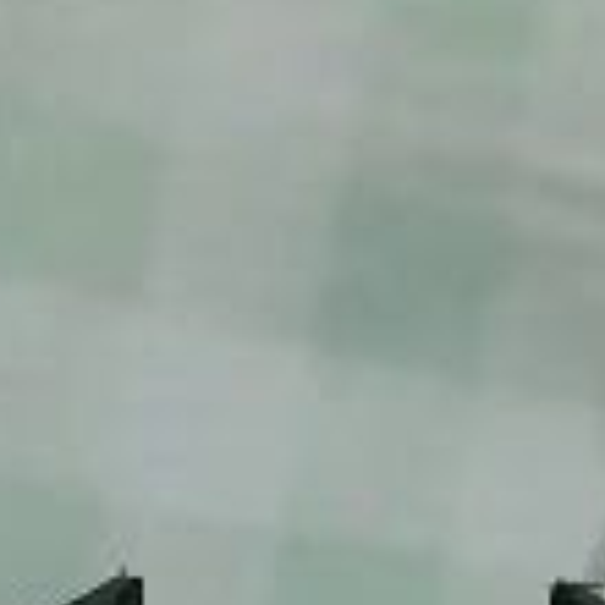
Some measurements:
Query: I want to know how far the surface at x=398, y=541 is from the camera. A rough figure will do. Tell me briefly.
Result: Looking through the camera, the surface at x=398, y=541 is about 28 centimetres away.
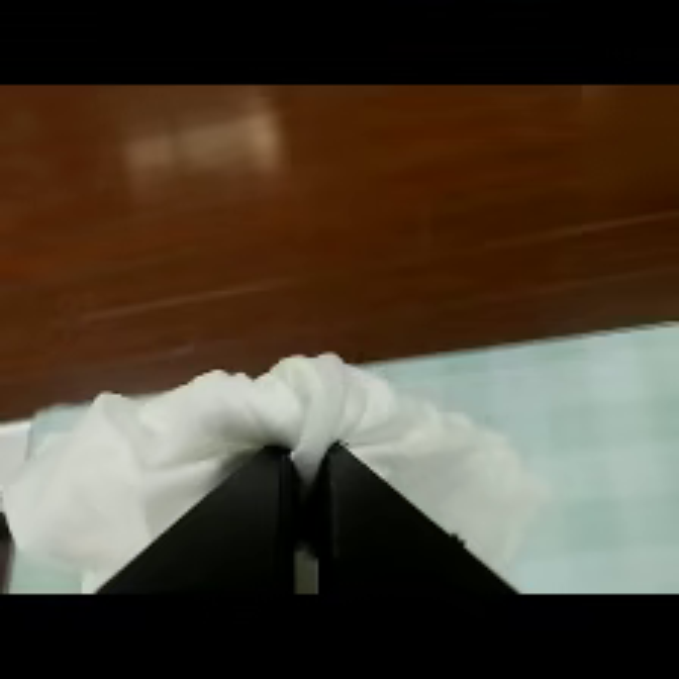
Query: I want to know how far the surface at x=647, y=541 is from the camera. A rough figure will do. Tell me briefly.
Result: Looking through the camera, the surface at x=647, y=541 is about 50 centimetres away.
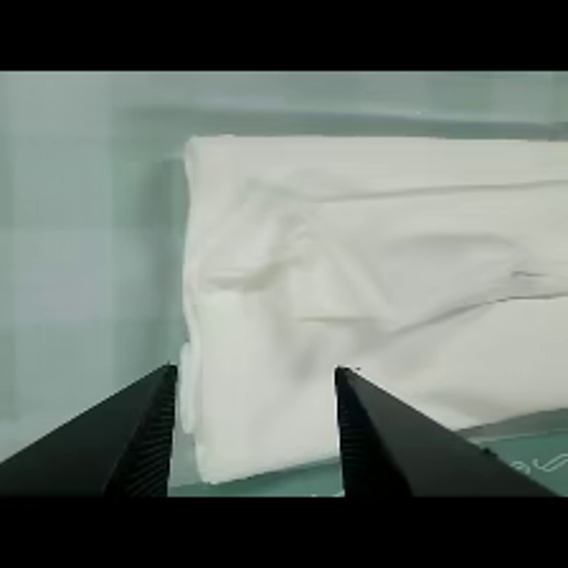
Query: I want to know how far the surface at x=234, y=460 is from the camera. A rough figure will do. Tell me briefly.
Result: Looking through the camera, the surface at x=234, y=460 is about 28 centimetres away.
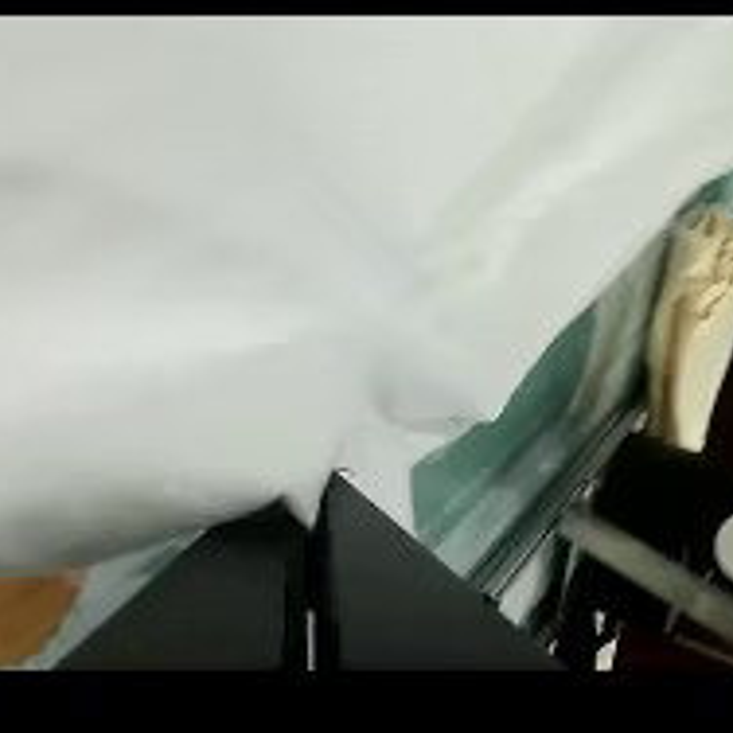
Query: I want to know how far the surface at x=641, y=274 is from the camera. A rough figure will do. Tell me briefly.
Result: Looking through the camera, the surface at x=641, y=274 is about 66 centimetres away.
